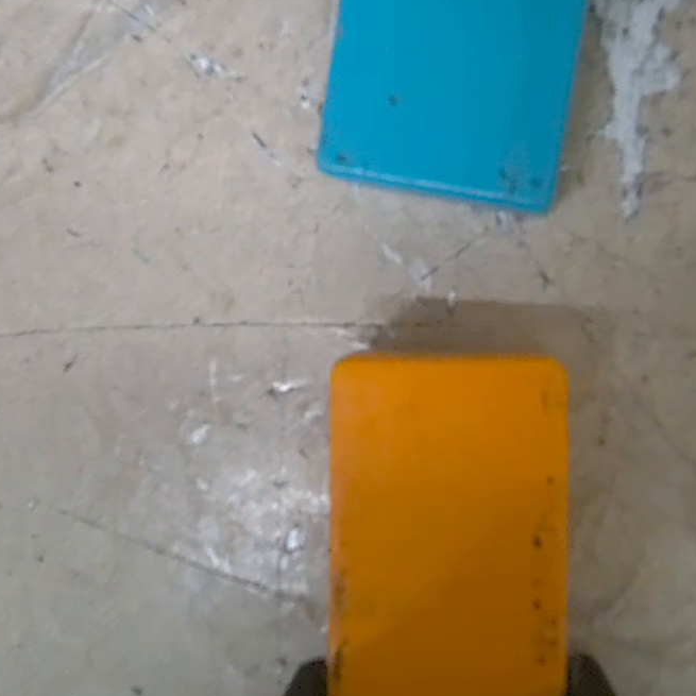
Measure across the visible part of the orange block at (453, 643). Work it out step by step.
Actual size ≈ 2.8 cm
Opposite edges: (330, 643), (565, 644)
Size in pixels = √((565 - 330)² + (644 - 643)²) = 235 px
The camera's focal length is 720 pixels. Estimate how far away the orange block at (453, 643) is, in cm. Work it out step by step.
Distance from the camera = focal length · actual size / size in pixels = 720 · 2.8 / 235 = 8.6 cm
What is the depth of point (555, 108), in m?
0.083
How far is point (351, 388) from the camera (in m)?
0.087
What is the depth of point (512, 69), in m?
0.083
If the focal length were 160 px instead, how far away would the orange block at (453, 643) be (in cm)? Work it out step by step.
Distance from the camera = focal length · actual size / size in pixels = 160 · 2.8 / 235 = 1.9 cm
